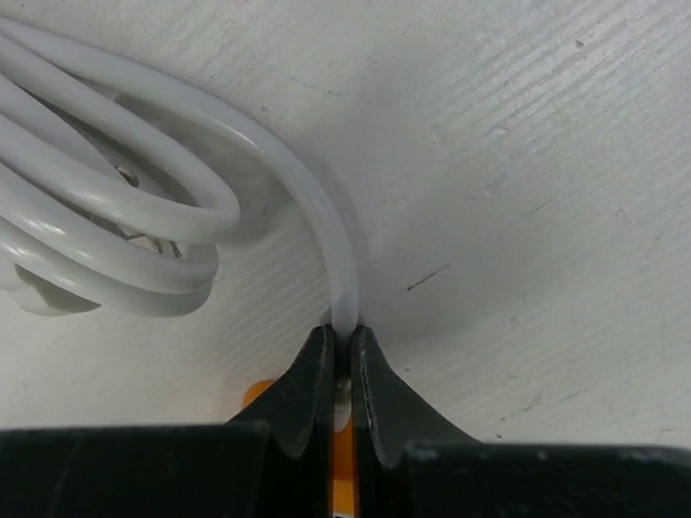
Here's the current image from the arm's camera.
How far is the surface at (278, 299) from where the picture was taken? 0.144 metres
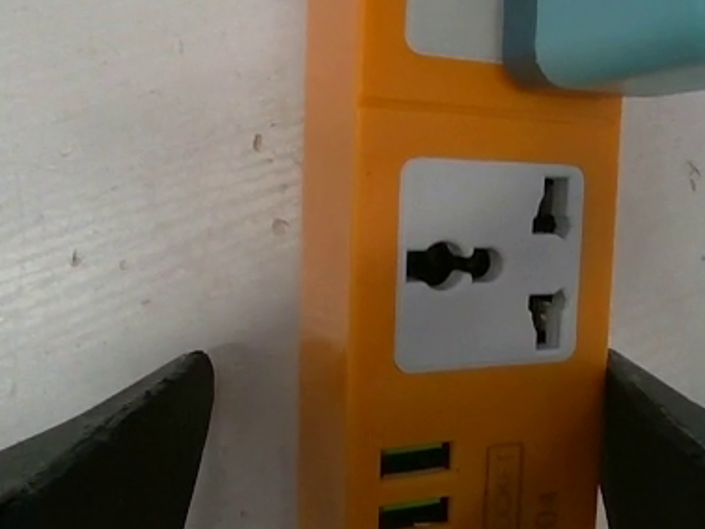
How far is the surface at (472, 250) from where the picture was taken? 0.117 metres
